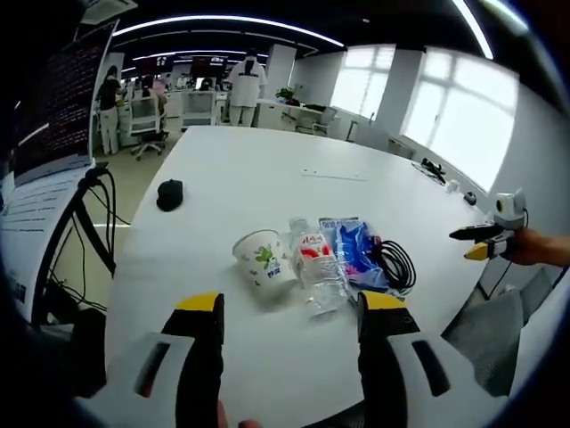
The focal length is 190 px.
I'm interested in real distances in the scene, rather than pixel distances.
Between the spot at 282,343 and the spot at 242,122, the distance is 291 cm.
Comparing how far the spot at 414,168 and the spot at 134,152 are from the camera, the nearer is the spot at 414,168.
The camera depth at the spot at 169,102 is 336 cm.
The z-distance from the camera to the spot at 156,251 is 25 cm.
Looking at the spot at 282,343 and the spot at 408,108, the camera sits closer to the spot at 282,343.
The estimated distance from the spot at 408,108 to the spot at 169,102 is 512 cm.
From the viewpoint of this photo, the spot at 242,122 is 256 cm away.
